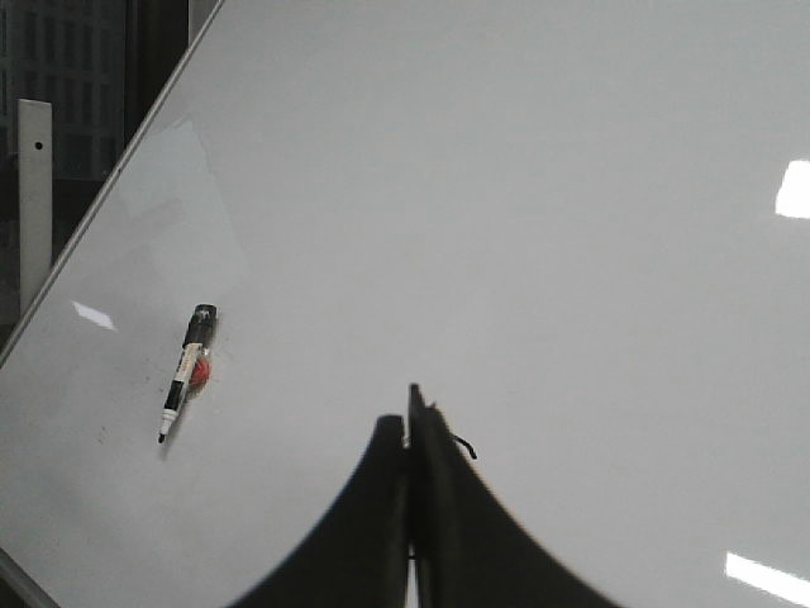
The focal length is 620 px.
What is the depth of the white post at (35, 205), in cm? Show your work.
Physical span ≈ 24.7 cm
Edge pixels: (34, 101), (37, 291)
Apparent span = √((37 − 34)² + (291 − 101)²) = 190 px
Depth = focal length × physical span ÷ apparent span = 620 × 24.7 ÷ 190 = 80.6 cm
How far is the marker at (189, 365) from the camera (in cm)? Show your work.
Physical span ≈ 11.9 cm
Edge pixels: (173, 420), (208, 304)
Apparent span = √((208 − 173)² + (420 − 304)²) = 121 px
Depth = focal length × physical span ÷ apparent span = 620 × 11.9 ÷ 121 = 61.0 cm
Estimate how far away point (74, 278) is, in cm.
82.2
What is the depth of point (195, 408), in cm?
61.8
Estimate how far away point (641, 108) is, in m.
0.506
